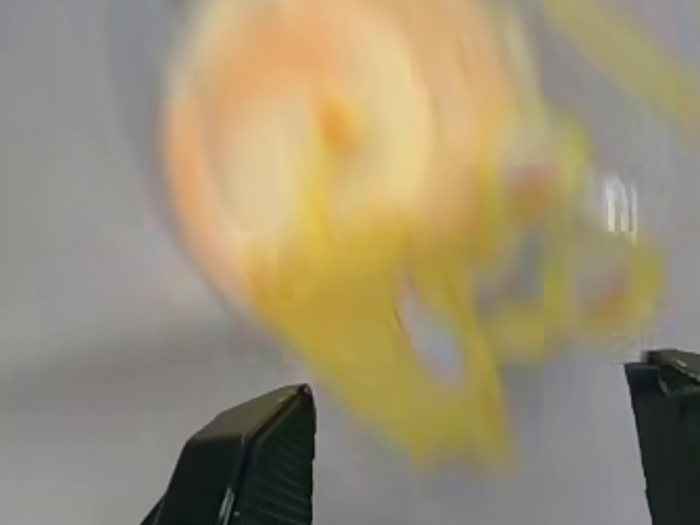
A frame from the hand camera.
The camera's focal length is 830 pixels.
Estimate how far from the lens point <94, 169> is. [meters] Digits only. 0.209
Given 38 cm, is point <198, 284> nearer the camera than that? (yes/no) Yes.
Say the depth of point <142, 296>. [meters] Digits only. 0.201
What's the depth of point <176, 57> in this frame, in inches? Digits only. 8.9
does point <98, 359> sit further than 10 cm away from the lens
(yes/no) Yes.
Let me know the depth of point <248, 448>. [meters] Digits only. 0.077
